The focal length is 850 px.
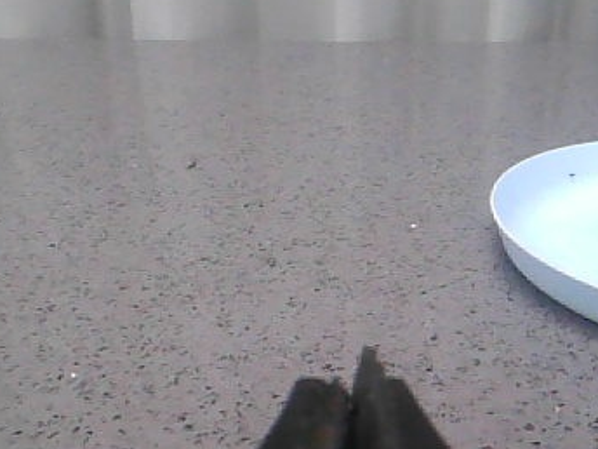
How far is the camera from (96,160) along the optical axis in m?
0.47

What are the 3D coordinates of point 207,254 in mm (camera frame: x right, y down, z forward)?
(-38, 13, 355)

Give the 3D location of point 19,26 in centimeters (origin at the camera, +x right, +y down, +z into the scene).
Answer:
(-23.6, -16.7, 75.0)

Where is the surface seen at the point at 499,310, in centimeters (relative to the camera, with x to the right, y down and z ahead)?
(7.3, 3.1, 30.6)

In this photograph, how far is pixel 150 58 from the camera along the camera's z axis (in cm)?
68.9

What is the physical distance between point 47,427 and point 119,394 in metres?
0.02

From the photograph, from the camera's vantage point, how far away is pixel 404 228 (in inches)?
14.79

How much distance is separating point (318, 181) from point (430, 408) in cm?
19.5

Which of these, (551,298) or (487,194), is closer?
(551,298)

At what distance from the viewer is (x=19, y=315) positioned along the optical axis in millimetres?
315

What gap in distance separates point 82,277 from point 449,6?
0.50m

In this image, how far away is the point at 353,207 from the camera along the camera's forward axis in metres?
0.40

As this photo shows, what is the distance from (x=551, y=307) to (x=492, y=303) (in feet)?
0.07

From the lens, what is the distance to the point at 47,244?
37.0 cm

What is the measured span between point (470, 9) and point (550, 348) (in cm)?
51.3

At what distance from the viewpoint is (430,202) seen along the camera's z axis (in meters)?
0.40

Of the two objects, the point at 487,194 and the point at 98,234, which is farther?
the point at 487,194

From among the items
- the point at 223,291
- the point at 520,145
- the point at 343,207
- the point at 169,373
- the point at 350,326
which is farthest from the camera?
the point at 520,145

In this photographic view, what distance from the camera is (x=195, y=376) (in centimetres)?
27.4

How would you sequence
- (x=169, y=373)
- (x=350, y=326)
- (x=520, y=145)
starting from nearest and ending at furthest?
(x=169, y=373) → (x=350, y=326) → (x=520, y=145)

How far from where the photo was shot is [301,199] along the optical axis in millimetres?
410

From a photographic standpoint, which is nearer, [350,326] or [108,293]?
[350,326]

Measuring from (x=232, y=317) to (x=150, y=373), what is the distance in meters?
0.04
